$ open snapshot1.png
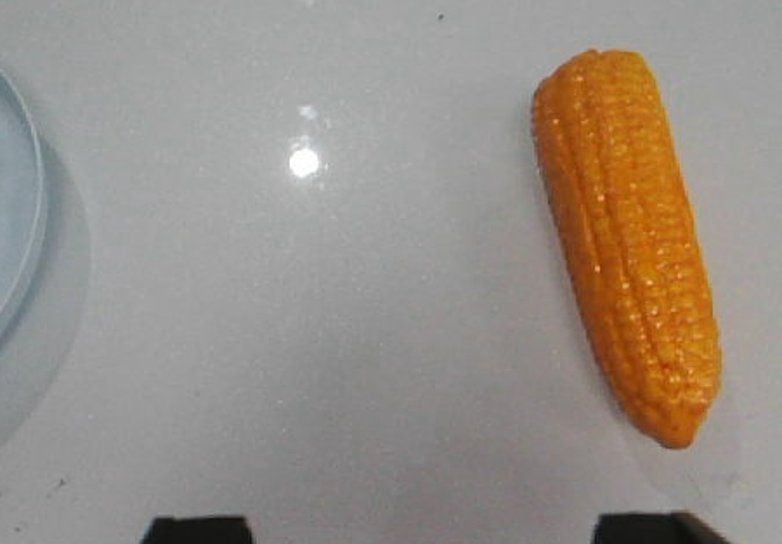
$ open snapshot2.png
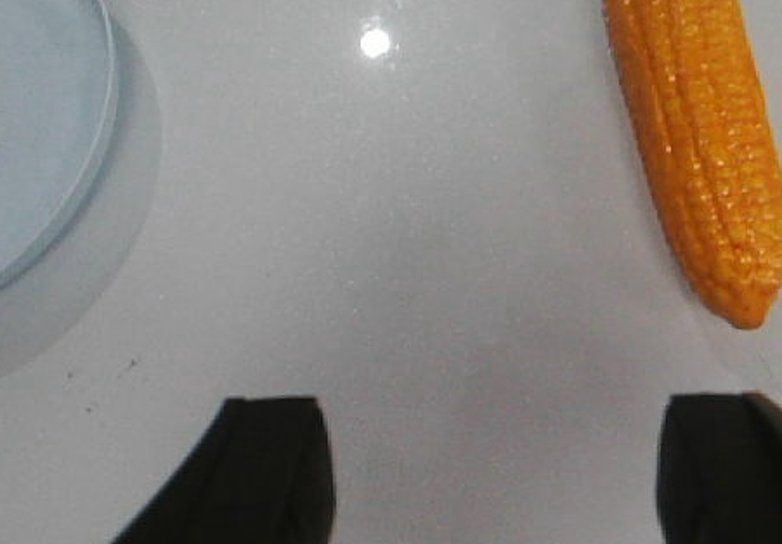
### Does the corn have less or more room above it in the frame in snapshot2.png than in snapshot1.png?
less

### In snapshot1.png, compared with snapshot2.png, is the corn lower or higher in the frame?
lower

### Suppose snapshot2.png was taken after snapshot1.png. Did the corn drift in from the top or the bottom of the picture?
the bottom

